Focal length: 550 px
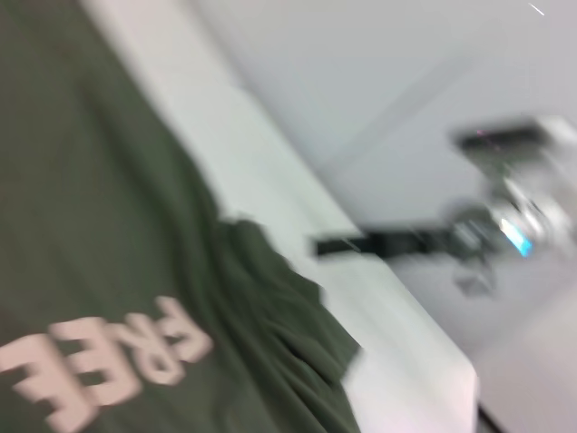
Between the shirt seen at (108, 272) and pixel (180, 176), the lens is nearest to the shirt seen at (108, 272).
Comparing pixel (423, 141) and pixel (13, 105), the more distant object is pixel (423, 141).
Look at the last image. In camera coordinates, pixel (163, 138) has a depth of 51.3 centimeters.
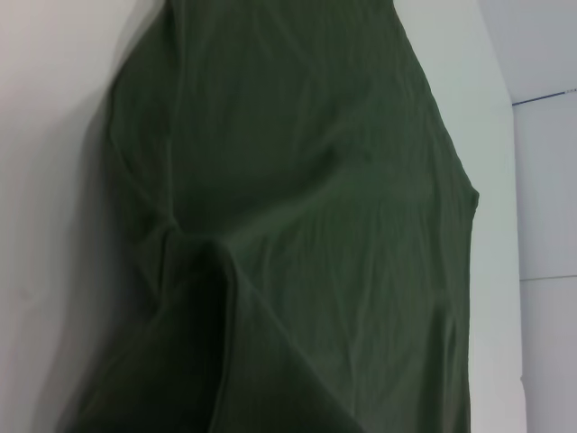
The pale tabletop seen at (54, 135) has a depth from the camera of 19.3 centimeters.
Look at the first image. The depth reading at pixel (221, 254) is 45.4 centimeters.
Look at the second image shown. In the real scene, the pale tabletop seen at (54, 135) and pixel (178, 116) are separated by 6.4 centimeters, point to point.
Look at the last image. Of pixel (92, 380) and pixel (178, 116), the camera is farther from pixel (178, 116).
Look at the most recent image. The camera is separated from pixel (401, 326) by 44.1 centimeters.
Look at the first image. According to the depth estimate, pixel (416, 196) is 84.6 centimeters from the camera.
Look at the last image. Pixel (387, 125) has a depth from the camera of 47.6 centimeters.
